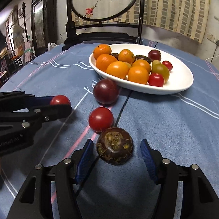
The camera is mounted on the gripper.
(1) Which is farther from the spot the photo was taken from, pixel <154, 34> or pixel <114, 139>? Return JSON.
Solution: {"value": "pixel <154, 34>"}
(2) Give an estimate of the distance between pixel <154, 34> and the brown fruit at <114, 146>. Report lengths in m. Return JSON.
Solution: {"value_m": 1.090}
(3) How far is pixel <123, 81> located from pixel <114, 139>, in m? Return JSON.
Solution: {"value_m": 0.084}
(4) From this vantage point, how far off is pixel <89, 82>, in m? Return JSON.
Solution: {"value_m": 0.202}
(5) Compute the depth of the brown fruit at <114, 146> in camera coordinates. Report lengths in m. Return JSON.
Solution: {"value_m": 0.101}
(6) What's the depth of pixel <126, 118> in this frame, in m? Return JSON.
Solution: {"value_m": 0.144}
(7) Less than 0.069m between the lens and pixel <123, 81>? Return JSON.
Solution: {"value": false}
